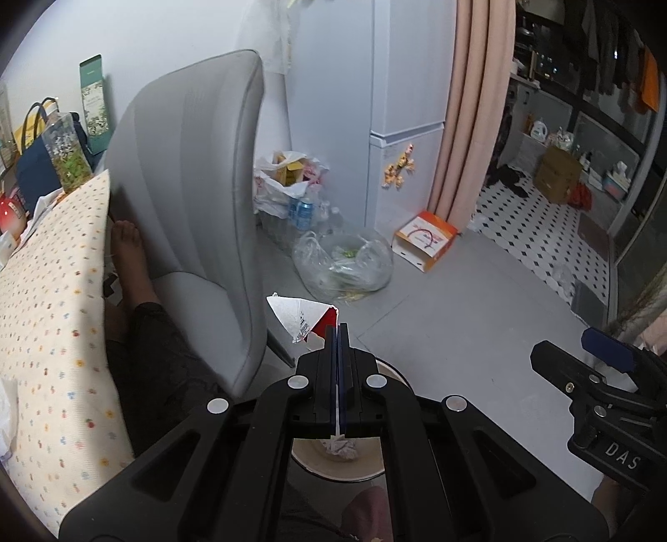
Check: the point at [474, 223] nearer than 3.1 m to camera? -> Yes.
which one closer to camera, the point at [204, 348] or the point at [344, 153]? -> The point at [204, 348].
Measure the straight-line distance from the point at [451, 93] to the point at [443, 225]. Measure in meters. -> 0.629 m.
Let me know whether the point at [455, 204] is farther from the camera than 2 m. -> No.
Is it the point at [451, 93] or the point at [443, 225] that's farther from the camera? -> The point at [443, 225].
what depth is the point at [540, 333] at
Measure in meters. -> 0.861 m.
